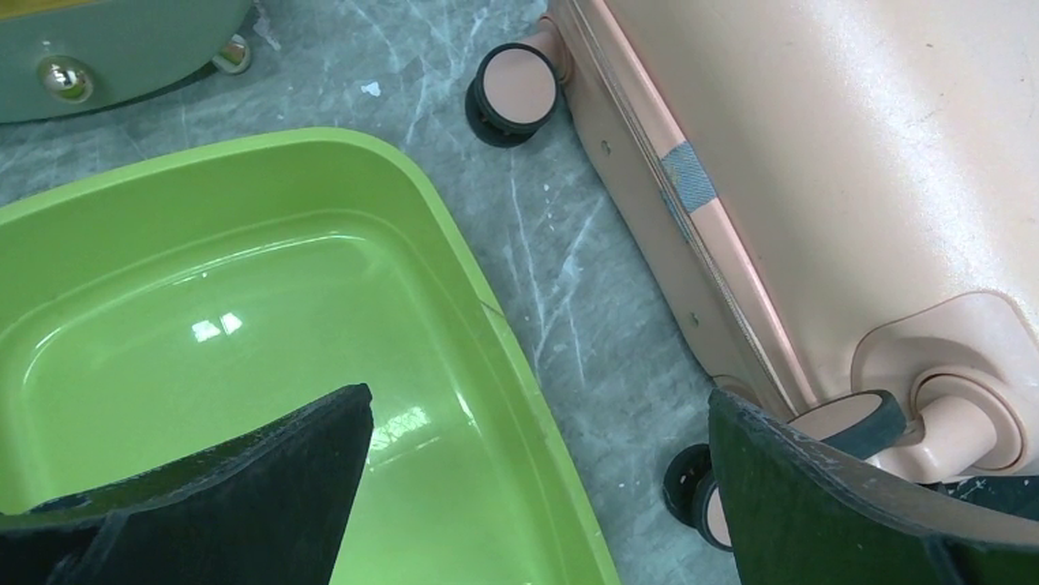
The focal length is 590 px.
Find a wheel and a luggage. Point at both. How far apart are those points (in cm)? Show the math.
Wheel: at (516, 92), depth ~ 36.9 cm
Luggage: at (865, 157), depth ~ 22.2 cm
Difference in the image plane ~ 16.6 cm
Depth difference = 36.9 - 22.2 = 14.7 cm
Straight-line distance = sqrt(difference in the image plane**2 + depth difference**2) = sqrt(16.6**2 + 14.7**2) = 22.2 cm
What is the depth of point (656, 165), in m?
0.304
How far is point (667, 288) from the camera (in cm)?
38.1
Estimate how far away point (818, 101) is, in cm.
22.9
